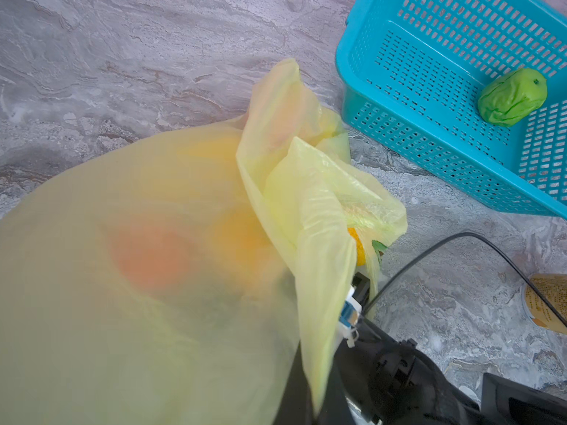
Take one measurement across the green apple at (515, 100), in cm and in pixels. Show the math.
True size ≈ 6.6 cm
Opposite edges: (499, 77), (526, 116)
Size in the image = √((526 - 499)² + (116 - 77)²) = 47 px
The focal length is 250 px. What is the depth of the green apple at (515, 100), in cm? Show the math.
Depth = focal length · true size / size in the image = 250 · 6.6 / 47 = 35.1 cm
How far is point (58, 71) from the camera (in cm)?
27.7
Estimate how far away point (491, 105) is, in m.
0.371
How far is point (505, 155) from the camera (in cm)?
39.8
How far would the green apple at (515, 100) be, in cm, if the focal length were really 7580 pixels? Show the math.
Depth = focal length · true size / size in the image = 7580 · 6.6 / 47 = 1064.4 cm
